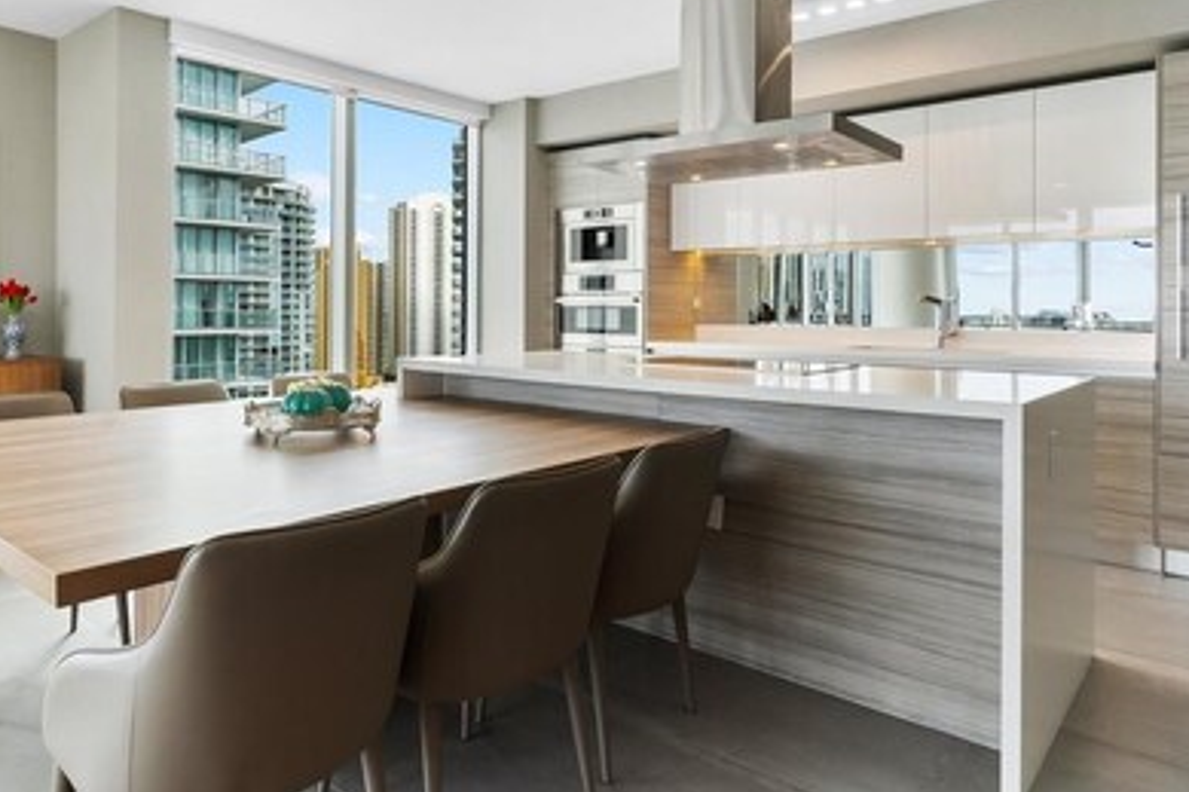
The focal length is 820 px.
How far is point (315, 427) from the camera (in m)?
2.38
